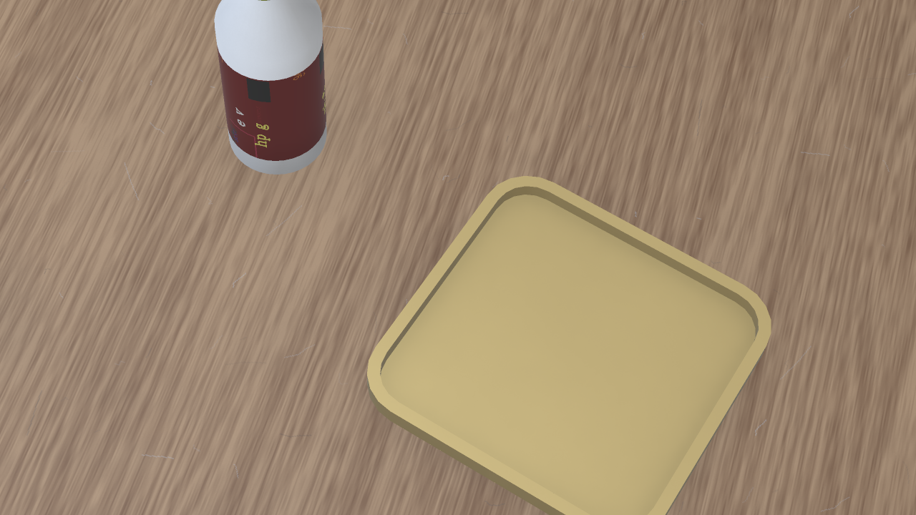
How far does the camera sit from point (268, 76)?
944mm

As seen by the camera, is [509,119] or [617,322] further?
[509,119]

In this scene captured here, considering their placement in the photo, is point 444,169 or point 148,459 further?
point 444,169

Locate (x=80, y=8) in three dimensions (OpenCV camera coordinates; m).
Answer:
(-0.239, -0.158, 1.086)

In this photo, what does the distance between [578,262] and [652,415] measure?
104mm

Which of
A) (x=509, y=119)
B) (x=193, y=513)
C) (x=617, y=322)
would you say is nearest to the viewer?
(x=193, y=513)

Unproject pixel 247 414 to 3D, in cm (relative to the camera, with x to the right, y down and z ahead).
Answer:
(-11.7, 8.7, 95.0)

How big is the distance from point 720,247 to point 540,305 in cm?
11.7

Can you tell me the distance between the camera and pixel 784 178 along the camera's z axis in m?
1.044

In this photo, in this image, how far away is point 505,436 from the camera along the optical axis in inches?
37.28

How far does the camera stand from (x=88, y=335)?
97.0 cm

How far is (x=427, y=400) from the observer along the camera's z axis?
3.136 ft

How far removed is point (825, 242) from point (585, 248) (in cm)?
14.5

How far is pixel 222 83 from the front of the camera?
981mm

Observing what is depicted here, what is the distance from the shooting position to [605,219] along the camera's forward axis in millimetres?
1009

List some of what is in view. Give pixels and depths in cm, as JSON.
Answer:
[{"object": "tray", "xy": [569, 354], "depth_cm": 97.4}]

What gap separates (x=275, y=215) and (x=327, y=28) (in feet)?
0.465

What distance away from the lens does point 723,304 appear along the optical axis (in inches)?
39.16
